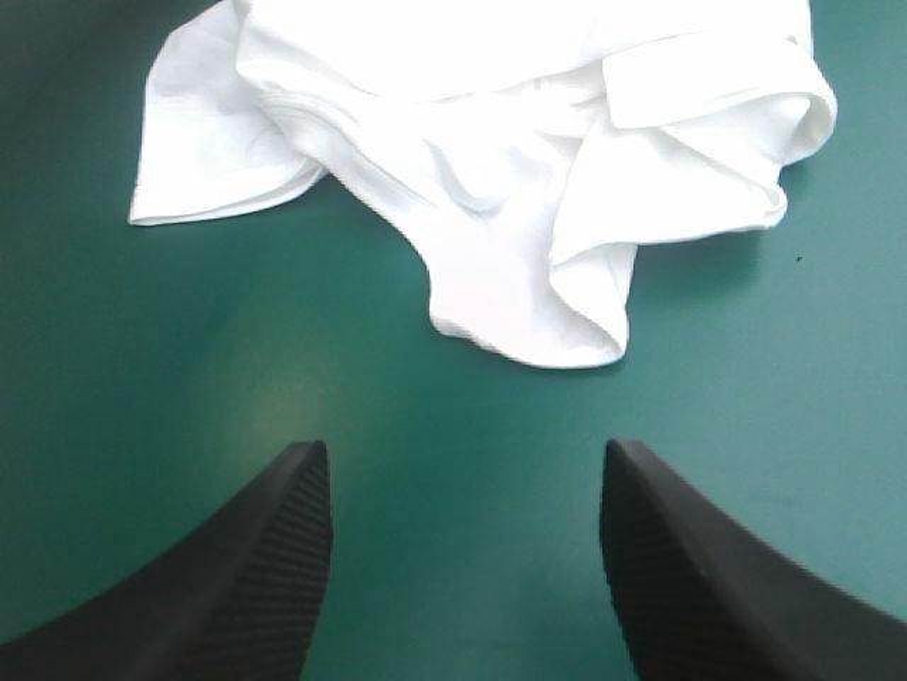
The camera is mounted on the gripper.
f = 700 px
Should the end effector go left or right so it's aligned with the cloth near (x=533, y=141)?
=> Right!
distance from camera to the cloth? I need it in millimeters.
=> About 314 millimetres from the camera.
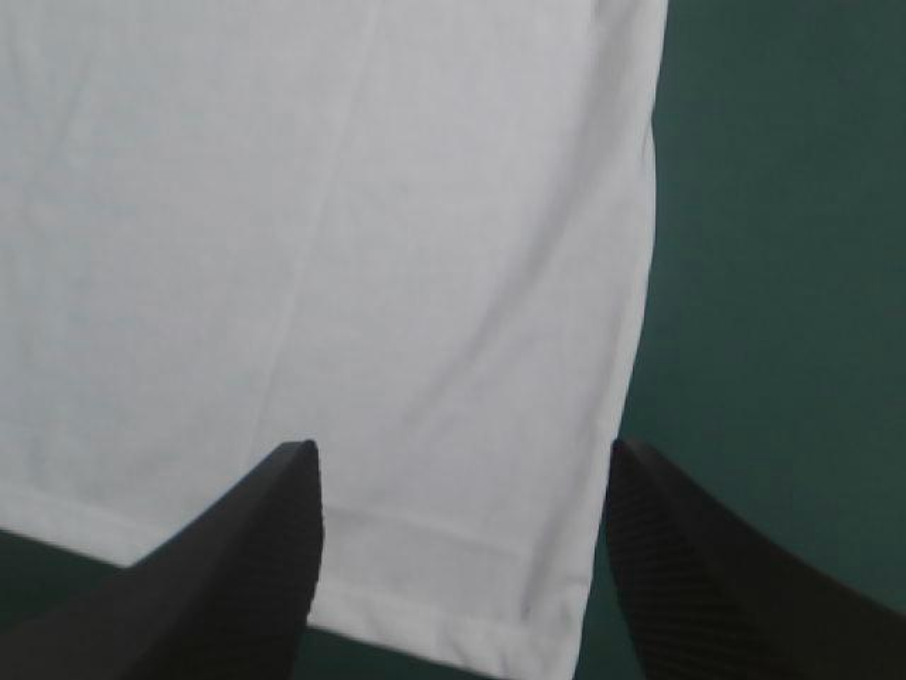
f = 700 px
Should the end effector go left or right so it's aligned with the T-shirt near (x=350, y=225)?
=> Left!
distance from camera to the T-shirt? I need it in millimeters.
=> About 332 millimetres from the camera.
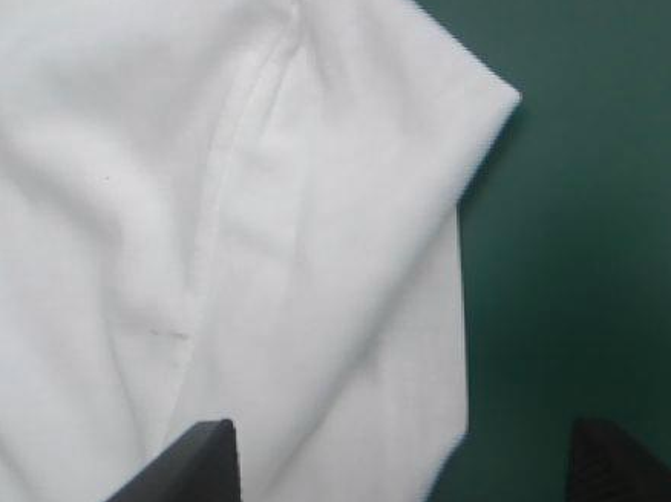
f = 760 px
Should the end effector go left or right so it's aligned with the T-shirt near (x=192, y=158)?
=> Left!
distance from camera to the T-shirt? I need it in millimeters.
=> About 220 millimetres from the camera.
